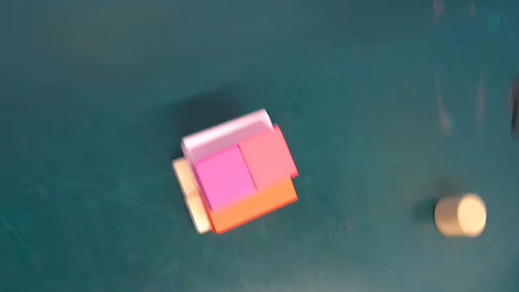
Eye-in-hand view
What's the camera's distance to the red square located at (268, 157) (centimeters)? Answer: About 24.7 centimeters.
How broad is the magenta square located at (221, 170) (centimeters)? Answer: About 3.0 centimeters.
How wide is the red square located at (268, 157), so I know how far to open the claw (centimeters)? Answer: About 2.8 centimeters.
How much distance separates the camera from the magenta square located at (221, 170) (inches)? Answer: About 9.4 inches.
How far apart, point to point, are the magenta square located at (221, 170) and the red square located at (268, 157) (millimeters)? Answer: About 30 millimeters.
